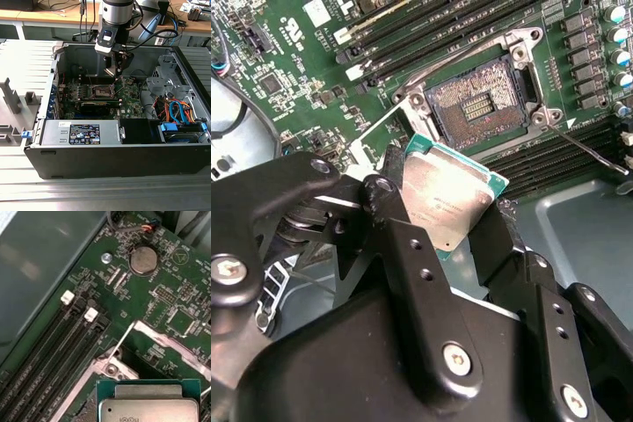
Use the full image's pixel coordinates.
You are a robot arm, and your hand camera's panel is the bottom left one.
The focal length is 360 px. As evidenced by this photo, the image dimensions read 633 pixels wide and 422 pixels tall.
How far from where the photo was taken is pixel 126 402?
0.145 meters

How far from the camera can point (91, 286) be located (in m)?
0.271

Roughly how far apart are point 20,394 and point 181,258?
156mm

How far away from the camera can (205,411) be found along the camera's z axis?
0.839 ft

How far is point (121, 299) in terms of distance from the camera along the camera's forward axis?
0.269m

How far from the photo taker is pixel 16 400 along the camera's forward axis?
272 mm

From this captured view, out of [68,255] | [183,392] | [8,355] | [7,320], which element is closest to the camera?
[183,392]

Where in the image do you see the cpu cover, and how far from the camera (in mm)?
(177, 351), 263 mm

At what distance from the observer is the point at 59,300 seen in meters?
0.270

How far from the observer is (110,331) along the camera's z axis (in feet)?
0.882

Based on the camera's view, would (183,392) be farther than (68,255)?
No

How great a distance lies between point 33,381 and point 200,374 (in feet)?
0.401

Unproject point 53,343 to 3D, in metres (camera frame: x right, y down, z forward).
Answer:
(-0.037, 0.020, 0.267)

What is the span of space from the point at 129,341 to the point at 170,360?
0.033 meters

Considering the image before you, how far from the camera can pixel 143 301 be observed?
0.267 m

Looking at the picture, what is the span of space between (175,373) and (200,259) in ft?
0.282

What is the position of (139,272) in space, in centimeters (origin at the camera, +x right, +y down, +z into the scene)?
(2.5, -3.2, 26.6)

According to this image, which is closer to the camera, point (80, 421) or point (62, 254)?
point (62, 254)
